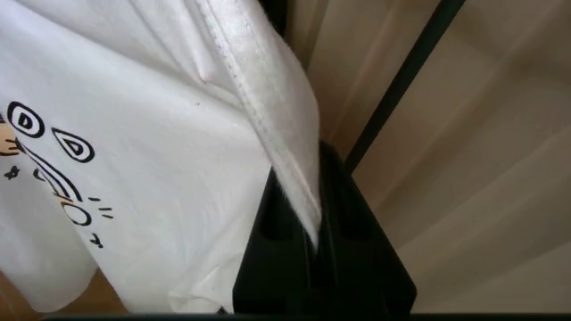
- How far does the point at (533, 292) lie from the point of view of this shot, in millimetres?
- 615 mm
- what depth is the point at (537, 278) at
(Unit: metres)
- 0.595 m
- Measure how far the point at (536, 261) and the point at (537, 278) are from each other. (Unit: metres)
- 0.049 m
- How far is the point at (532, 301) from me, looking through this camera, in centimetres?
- 63.2 cm
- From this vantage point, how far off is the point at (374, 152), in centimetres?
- 70.3 cm
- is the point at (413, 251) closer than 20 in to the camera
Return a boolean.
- false
